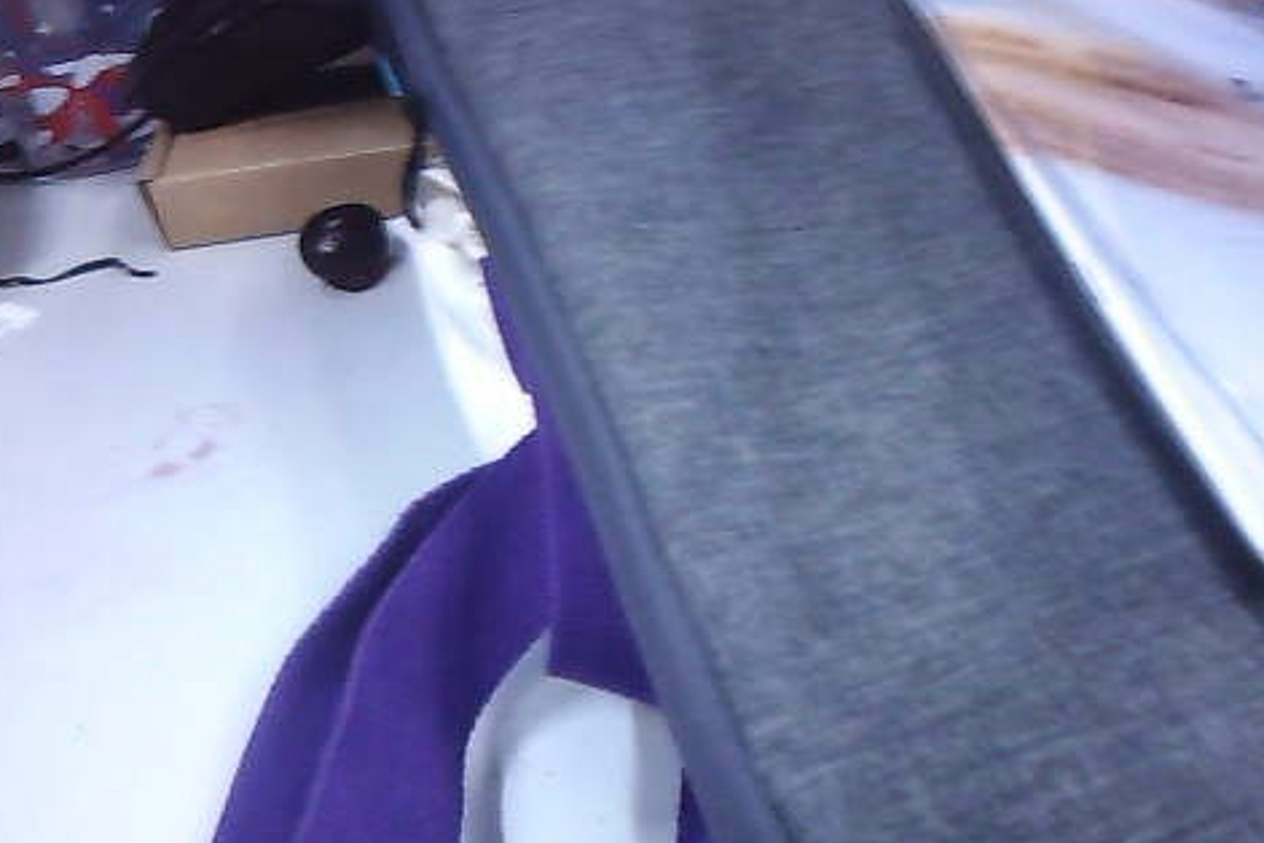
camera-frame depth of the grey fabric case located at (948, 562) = 18.2 centimeters
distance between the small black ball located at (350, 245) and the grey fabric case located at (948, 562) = 30.0 centimeters
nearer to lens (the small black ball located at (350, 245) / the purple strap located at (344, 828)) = The purple strap
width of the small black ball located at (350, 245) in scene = 2.9 centimeters
